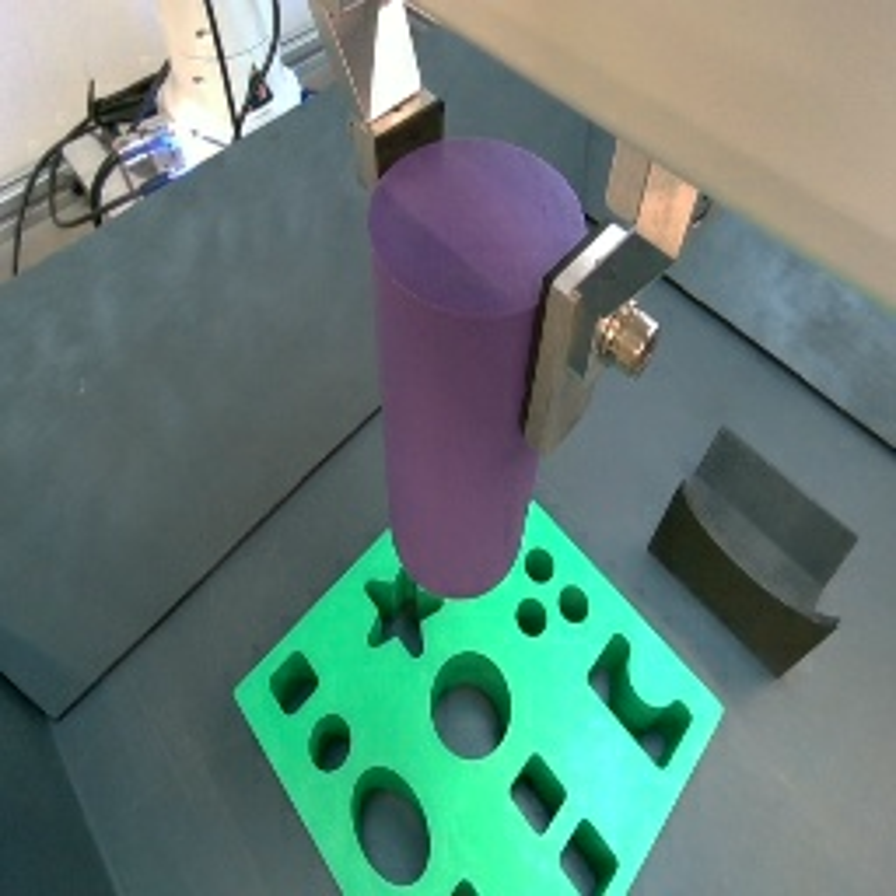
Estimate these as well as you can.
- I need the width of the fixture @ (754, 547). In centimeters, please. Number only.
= 14.9
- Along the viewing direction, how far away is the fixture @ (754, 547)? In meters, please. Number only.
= 0.459
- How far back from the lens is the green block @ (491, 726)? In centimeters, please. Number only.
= 38.8
